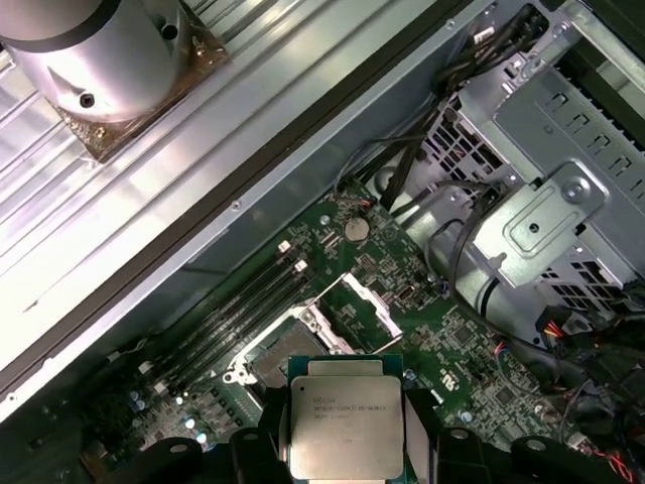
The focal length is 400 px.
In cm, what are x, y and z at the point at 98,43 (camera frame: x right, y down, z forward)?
(-16.3, -14.8, 28.7)

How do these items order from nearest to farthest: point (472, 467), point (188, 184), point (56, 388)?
point (472, 467) → point (56, 388) → point (188, 184)

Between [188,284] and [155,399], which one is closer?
[188,284]

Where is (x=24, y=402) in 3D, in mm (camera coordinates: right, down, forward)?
(-140, 73, 186)

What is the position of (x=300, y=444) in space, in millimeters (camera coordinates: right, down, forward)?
(-8, 72, 146)

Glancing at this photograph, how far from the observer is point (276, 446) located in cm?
12.1

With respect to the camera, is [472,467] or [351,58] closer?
[472,467]

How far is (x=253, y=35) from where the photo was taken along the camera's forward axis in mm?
378

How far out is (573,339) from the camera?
0.788 ft

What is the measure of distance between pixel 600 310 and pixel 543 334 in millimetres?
43

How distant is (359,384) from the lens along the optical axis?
0.487 feet

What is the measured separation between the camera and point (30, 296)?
0.365 metres

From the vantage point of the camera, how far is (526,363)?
1.100ft

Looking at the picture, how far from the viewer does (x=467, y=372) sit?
12.74 inches

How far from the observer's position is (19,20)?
256 mm

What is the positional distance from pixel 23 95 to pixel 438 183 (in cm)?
40.3

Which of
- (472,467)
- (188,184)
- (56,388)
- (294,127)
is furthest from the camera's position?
(188,184)

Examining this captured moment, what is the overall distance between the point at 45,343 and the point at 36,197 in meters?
0.254

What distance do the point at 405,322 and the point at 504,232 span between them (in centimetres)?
11.5

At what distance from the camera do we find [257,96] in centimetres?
37.4

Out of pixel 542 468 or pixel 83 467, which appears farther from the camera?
pixel 83 467

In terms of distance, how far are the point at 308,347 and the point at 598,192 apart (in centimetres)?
23.2

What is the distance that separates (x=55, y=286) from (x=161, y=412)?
6.17 inches
